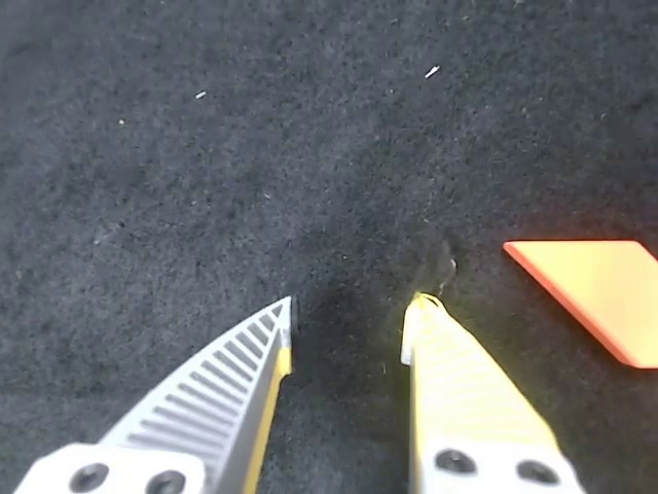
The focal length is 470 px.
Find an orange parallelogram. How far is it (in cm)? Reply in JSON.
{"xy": [601, 293], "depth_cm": 13.0}
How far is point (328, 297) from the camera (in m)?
0.135
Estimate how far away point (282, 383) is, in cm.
13.5
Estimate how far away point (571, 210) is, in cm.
13.3
